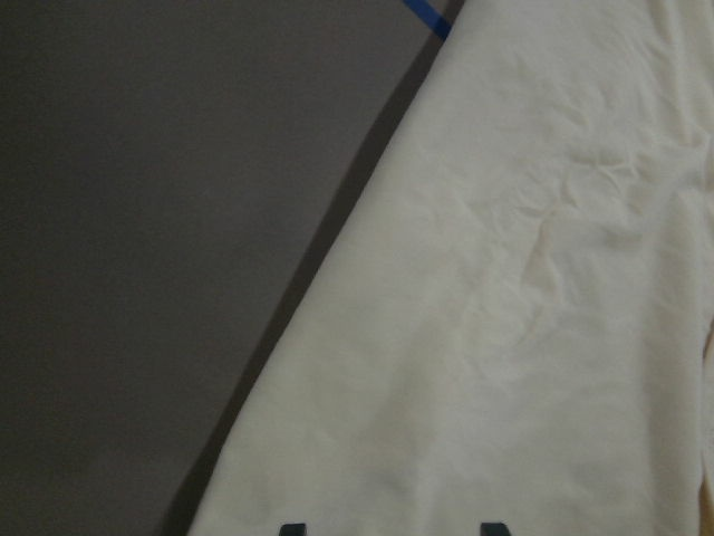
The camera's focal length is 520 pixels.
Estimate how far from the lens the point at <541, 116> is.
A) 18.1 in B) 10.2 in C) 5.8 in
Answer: B
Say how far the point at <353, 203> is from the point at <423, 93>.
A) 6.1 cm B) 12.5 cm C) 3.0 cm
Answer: A
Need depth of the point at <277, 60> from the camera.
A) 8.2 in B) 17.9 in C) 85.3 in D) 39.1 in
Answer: A
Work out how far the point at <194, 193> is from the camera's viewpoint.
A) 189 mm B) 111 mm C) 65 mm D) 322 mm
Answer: A
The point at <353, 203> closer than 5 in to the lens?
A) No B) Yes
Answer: A
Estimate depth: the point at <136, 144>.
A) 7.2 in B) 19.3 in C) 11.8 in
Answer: A
